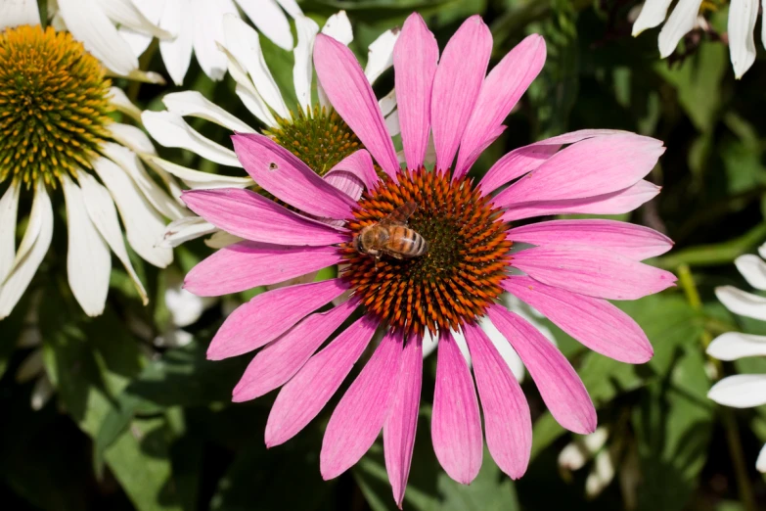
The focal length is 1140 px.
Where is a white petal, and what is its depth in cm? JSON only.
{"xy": [85, 254], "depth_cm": 21.5}
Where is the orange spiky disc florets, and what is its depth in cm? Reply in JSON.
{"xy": [444, 262], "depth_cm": 20.6}
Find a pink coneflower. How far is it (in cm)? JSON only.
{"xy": [438, 272], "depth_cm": 20.5}
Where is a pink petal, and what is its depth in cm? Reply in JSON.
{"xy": [403, 420], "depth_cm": 20.0}
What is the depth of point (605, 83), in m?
0.28
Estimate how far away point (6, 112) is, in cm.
21.3
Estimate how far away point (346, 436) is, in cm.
19.7
